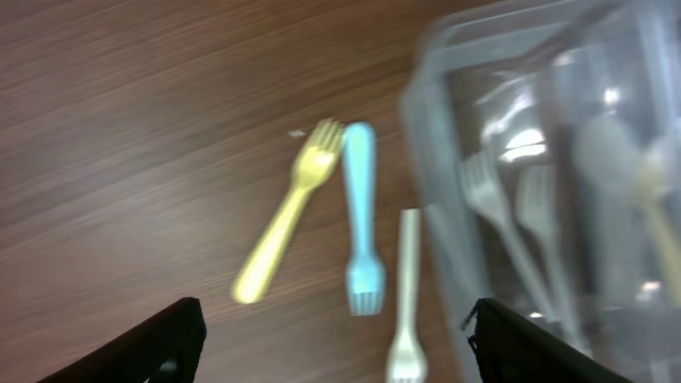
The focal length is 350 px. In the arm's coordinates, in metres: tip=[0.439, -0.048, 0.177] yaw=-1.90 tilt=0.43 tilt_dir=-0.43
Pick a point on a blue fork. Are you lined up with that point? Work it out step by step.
Blue fork: at (365, 276)
Where the gripper would land: (328, 226)
Gap right in the picture ~ 0.031 m
Gap up in the picture ~ -0.040 m
Picture right, in the arm's axes = (cos(yaw), sin(yaw)) = (cos(-1.90), sin(-1.90)) = (-0.323, -0.946)
Picture up, in the arm's axes = (-sin(yaw), cos(yaw)) = (0.946, -0.323)
Move = gap right * picture right + gap up * picture up = 0.031 * (-0.323, -0.946) + (-0.040) * (0.946, -0.323) = (-0.048, -0.016) m
New position = tip + move = (0.439, -0.048) + (-0.048, -0.016) = (0.391, -0.064) m
Length of the move = sqrt((-0.048)**2 + (-0.016)**2) = 0.051 m
Lined up (within 0.02 m)? 0.051 >= 0.02, so no
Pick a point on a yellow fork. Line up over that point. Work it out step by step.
Yellow fork: at (320, 152)
Where the gripper would land: (328, 226)
Gap right in the picture ~ -0.007 m
Gap up in the picture ~ 0.060 m
Picture right, in the arm's axes = (cos(yaw), sin(yaw)) = (cos(-1.90), sin(-1.90)) = (-0.323, -0.946)
Picture up, in the arm's axes = (-sin(yaw), cos(yaw)) = (0.946, -0.323)
Move = gap right * picture right + gap up * picture up = -0.007 * (-0.323, -0.946) + 0.060 * (0.946, -0.323) = (0.059, -0.013) m
New position = tip + move = (0.439, -0.048) + (0.059, -0.013) = (0.498, -0.061) m
Length of the move = sqrt(0.059**2 + (-0.013)**2) = 0.060 m
Lined up before the move (within 0.02 m)? 0.060 >= 0.02, so no
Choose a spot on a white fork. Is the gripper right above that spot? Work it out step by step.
White fork: at (483, 190)
Where the gripper would land: (328, 226)
Gap right in the picture ~ 0.130 m
Gap up in the picture ~ 0.030 m
Picture right, in the arm's axes = (cos(yaw), sin(yaw)) = (cos(-1.90), sin(-1.90)) = (-0.323, -0.946)
Picture up, in the arm's axes = (-sin(yaw), cos(yaw)) = (0.946, -0.323)
Move = gap right * picture right + gap up * picture up = 0.130 * (-0.323, -0.946) + 0.030 * (0.946, -0.323) = (-0.014, -0.133) m
New position = tip + move = (0.439, -0.048) + (-0.014, -0.133) = (0.425, -0.181) m
Length of the move = sqrt((-0.014)**2 + (-0.133)**2) = 0.134 m
Lined up (within 0.02 m)? 0.134 >= 0.02, so no
